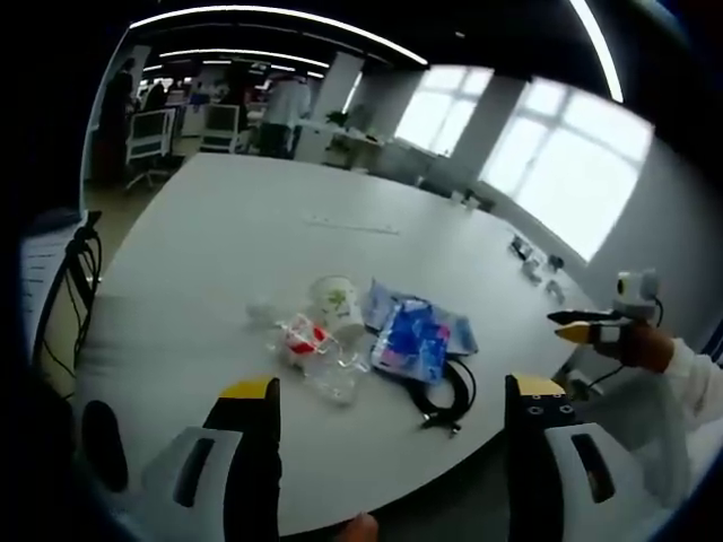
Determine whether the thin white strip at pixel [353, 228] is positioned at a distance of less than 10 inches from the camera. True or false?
false
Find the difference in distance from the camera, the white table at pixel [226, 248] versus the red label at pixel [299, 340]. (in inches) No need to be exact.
5
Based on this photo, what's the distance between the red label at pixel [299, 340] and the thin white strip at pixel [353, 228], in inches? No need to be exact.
17
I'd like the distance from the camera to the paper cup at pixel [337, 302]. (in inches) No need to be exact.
12
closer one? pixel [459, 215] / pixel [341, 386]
pixel [341, 386]
